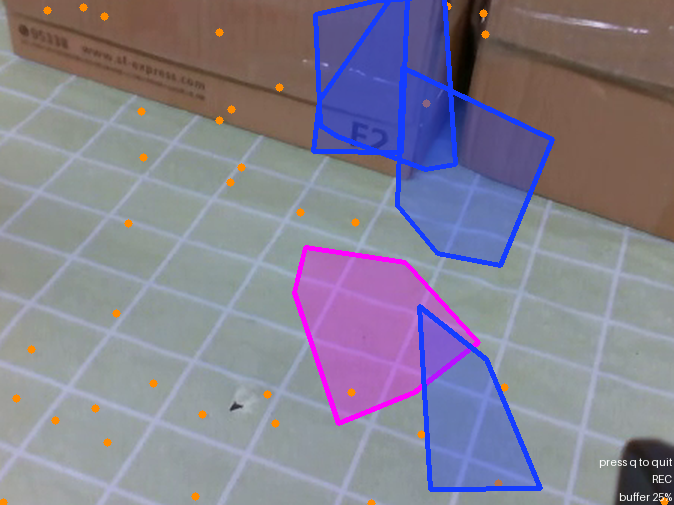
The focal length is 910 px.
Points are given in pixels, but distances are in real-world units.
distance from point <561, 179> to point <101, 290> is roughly 0.281 meters
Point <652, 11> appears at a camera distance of 0.466 meters.
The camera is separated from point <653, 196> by 0.541 meters.
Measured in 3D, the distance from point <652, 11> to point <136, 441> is 0.330 meters.
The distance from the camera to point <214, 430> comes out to 0.431 meters.
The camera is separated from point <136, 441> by 0.424 meters.
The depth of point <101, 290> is 0.491 meters.
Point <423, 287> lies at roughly 0.512 meters from the camera.
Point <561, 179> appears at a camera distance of 0.561 meters.
